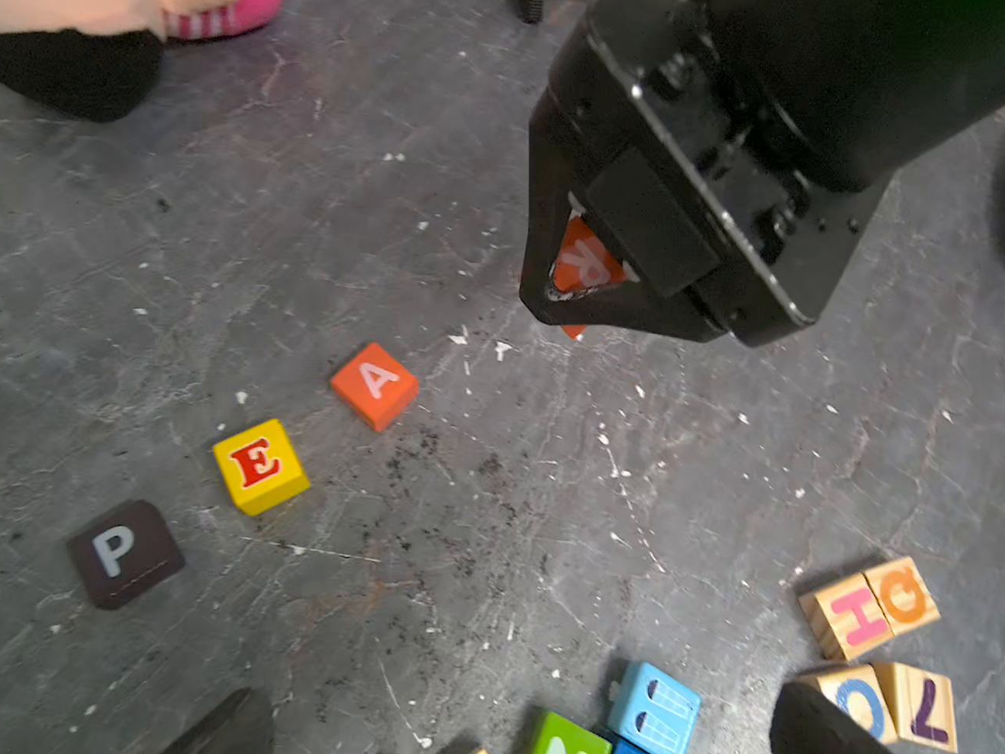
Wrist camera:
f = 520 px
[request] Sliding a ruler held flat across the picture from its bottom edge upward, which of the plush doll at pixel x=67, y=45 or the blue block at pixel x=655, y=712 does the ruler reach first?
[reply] the blue block
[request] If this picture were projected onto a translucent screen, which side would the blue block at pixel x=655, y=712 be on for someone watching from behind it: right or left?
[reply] left
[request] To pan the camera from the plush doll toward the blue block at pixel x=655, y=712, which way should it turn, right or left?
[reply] right
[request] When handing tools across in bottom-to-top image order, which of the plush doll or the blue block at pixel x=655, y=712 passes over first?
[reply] the blue block
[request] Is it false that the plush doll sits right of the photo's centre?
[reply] yes
